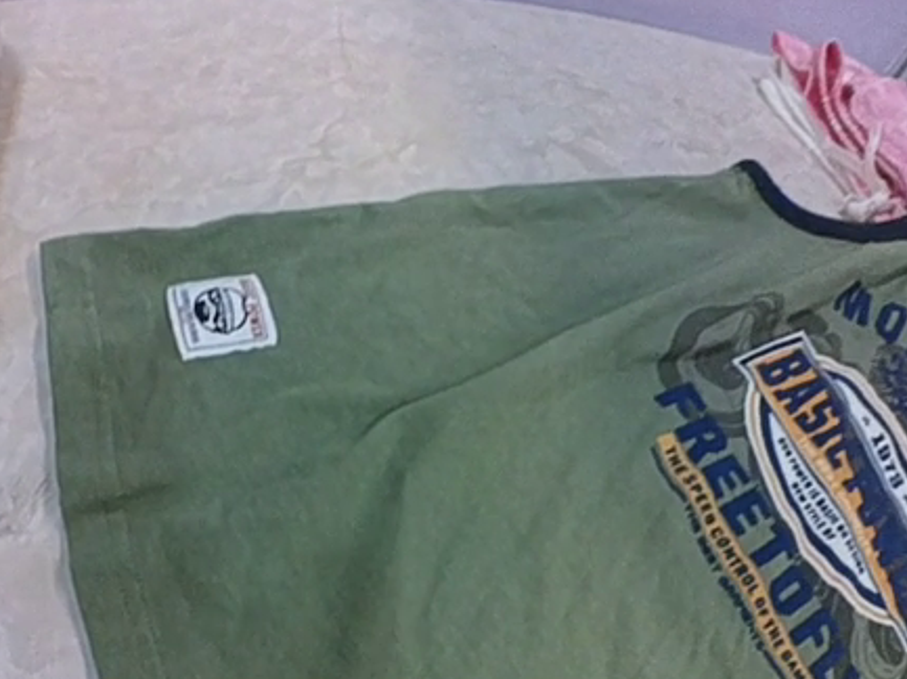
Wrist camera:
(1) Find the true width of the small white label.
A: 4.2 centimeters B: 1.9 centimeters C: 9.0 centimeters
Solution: A: 4.2 centimeters
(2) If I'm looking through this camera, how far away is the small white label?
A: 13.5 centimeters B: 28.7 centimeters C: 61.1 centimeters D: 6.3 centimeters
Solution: B: 28.7 centimeters
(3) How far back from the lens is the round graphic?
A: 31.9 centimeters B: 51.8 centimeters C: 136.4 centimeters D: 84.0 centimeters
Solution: A: 31.9 centimeters
